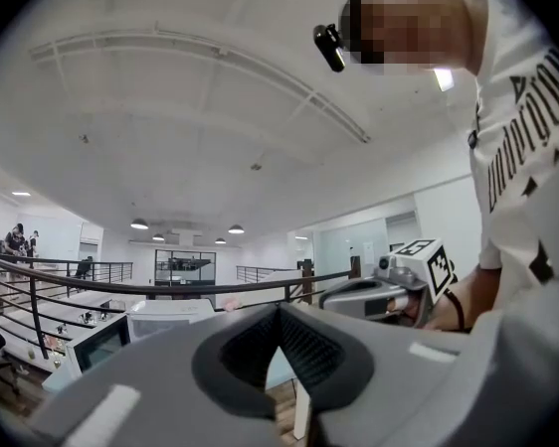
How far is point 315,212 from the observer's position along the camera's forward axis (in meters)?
3.562

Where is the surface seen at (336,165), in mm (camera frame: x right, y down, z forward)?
(1266, -1291, 3138)

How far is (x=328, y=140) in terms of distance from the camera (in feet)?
9.287

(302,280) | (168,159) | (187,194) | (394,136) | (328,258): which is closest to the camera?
(302,280)

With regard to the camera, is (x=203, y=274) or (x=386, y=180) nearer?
(x=386, y=180)

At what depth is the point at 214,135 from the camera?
8.431 feet

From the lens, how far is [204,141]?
2669 millimetres

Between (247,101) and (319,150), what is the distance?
1.823 metres

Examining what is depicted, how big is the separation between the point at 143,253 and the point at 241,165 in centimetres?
673.8

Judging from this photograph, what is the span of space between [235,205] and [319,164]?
3.446 meters

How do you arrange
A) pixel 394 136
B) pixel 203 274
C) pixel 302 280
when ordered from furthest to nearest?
1. pixel 203 274
2. pixel 394 136
3. pixel 302 280

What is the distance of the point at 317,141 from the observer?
2868 millimetres

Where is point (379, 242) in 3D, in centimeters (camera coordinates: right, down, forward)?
(291.2, 53.1, 393.6)

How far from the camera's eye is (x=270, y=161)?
3506 mm

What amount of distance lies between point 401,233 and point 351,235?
2.871m

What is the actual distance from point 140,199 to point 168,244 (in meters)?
2.811

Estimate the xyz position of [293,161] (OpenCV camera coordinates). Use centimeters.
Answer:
(35.9, -151.5, 352.7)

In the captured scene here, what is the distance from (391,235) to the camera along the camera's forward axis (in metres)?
5.684

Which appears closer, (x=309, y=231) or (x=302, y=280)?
(x=302, y=280)

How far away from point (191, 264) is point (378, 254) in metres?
7.639

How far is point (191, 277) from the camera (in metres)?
6.288

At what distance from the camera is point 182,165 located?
3.196 metres
